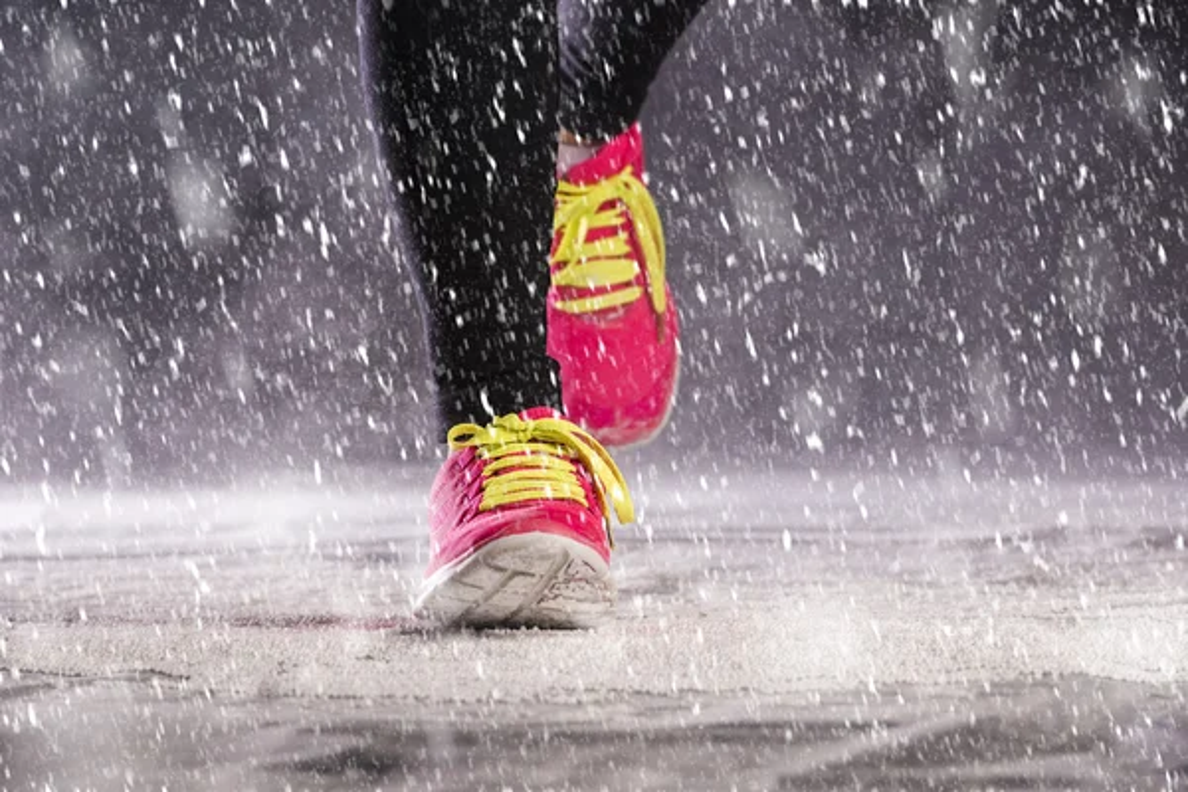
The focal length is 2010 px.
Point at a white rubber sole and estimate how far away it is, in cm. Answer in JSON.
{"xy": [521, 587], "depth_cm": 102.3}
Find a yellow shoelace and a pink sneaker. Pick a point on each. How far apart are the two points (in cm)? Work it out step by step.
Yellow shoelace: pixel (543, 464), depth ~ 107.0 cm
Pink sneaker: pixel (612, 299), depth ~ 140.9 cm
Gap across the image ~ 11.1 cm
Depth gap = 140.9 - 107.0 = 33.9 cm
Distance = sqrt(gap across the image**2 + depth gap**2) = sqrt(11.1**2 + 33.9**2) = 35.7 cm
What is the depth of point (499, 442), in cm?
108.3
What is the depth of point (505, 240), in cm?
111.3
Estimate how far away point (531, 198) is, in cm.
112.2
